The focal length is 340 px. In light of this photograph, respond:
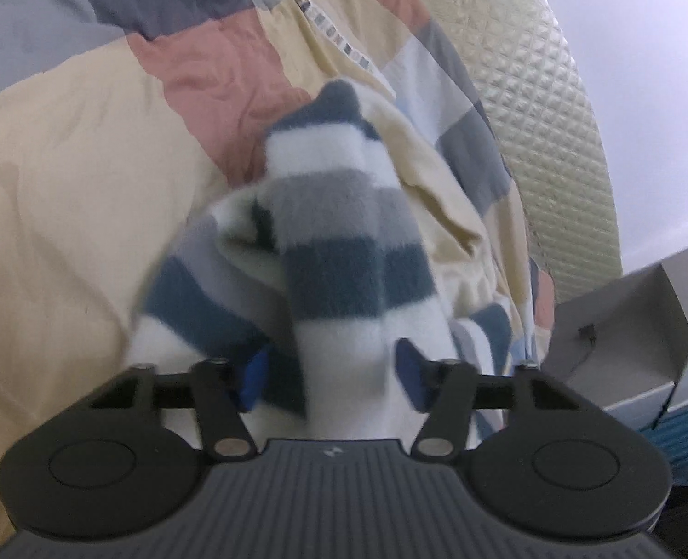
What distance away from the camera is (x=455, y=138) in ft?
1.868

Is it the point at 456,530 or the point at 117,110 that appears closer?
the point at 456,530

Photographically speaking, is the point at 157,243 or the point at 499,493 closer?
the point at 499,493

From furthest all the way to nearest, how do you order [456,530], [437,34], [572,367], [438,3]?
[572,367], [438,3], [437,34], [456,530]

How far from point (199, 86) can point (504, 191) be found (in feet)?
1.848

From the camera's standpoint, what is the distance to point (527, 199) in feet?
3.362

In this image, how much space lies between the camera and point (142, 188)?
0.158m

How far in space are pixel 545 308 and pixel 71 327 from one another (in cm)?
112.9

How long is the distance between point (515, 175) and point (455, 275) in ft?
2.397

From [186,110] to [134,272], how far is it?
4.97 inches

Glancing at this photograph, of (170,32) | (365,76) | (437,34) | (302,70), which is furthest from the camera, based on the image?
(437,34)

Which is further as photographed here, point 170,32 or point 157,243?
point 170,32

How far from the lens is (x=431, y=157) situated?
0.385m

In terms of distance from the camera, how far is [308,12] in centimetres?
35.4

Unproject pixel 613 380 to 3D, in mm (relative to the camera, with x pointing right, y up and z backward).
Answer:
(1349, -519, -1272)

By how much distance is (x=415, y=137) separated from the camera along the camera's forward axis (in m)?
0.368

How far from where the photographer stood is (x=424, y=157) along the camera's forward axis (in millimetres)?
376

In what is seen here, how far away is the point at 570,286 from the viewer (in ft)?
4.109

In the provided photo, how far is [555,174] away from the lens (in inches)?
37.13

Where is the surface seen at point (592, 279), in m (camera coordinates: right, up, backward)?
(1.077, -0.010, -1.212)

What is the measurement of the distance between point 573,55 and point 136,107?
3.598ft

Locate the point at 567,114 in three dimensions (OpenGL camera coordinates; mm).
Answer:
(692, 497, -801)

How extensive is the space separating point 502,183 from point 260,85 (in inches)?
19.27
